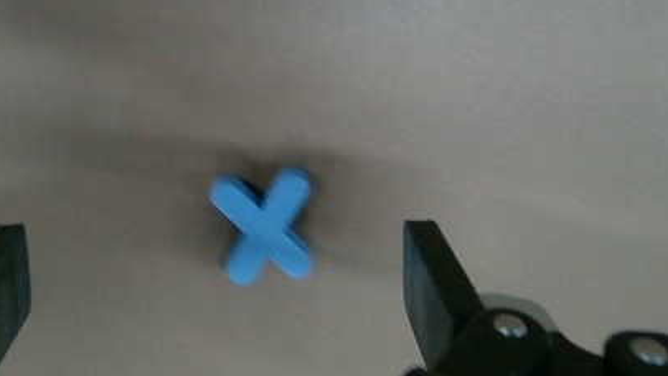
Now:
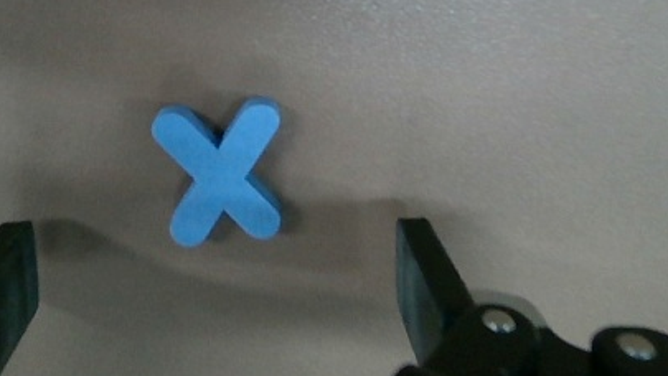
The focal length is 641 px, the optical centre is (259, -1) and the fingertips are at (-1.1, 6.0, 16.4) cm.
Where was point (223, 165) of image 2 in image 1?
[265, 222]
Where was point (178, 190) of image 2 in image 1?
[229, 239]
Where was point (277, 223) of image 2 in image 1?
[310, 265]
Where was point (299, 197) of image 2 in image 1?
[327, 242]
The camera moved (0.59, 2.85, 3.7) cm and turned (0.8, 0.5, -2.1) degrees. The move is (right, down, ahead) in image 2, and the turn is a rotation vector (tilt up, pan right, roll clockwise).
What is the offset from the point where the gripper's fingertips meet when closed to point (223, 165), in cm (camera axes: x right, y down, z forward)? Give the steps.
In image 1: (265, 222)
Lens distortion: small
With the camera's turn undone = (265, 222) rotated by (-0.8, -0.5, 2.1) degrees = (251, 232)
Shift in y = 232 - 165 = 67 px
Pixels from centre = 232 - (-1) = 233 px
Depth = (focal length * move down - pixels from centre * move ahead) / shift = (641 * 2.85 - 233 * 3.7) / 67 = (1826.85 - 862.1) / 67 = 964.75 / 67 = 14.4 cm
Right of the camera = (x - centre x) * depth / focal length = (223 - 259) * 14.4 / 641 = -0.8 cm
Down from the camera = (y - centre y) * depth / focal length = (165 - (-1)) * 14.4 / 641 = 3.7 cm
From the fingertips = (right, down, depth) - fingertips = (-0.8, 3.7, 14.4) - (-1.1, 6.0, 16.4) = (0.3, -2.3, -2.0) cm
If I closed now, would that point be between the fingertips? no
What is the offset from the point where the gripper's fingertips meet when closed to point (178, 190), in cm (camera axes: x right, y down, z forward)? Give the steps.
In image 1: (229, 239)
Lens distortion: small
With the camera's turn undone = (229, 239) rotated by (-0.8, -0.5, 2.1) degrees = (214, 248)
Shift in y = 248 - 190 = 58 px
Pixels from centre = 248 - (-1) = 249 px
Depth = (focal length * move down - pixels from centre * move ahead) / shift = (641 * 2.85 - 249 * 3.7) / 58 = (1826.85 - 921.3) / 58 = 905.55 / 58 = 15.6 cm
Right of the camera = (x - centre x) * depth / focal length = (178 - 259) * 15.6 / 641 = -2.0 cm
Down from the camera = (y - centre y) * depth / focal length = (190 - (-1)) * 15.6 / 641 = 4.6 cm
From the fingertips = (right, down, depth) - fingertips = (-2.0, 4.6, 15.6) - (-1.1, 6.0, 16.4) = (-0.9, -1.4, -0.8) cm
If I closed now, would that point be between the fingertips? maybe
